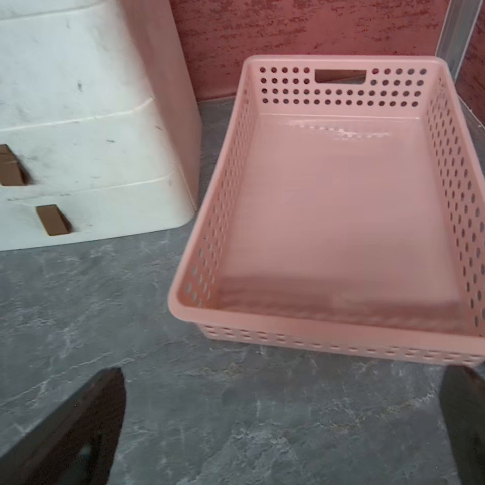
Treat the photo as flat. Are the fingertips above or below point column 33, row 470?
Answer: above
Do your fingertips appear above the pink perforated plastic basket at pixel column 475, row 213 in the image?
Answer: no
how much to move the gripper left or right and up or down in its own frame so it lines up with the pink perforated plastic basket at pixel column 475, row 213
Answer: right by 176 mm, down by 62 mm
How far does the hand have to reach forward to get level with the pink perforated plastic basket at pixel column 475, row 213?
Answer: 208 mm
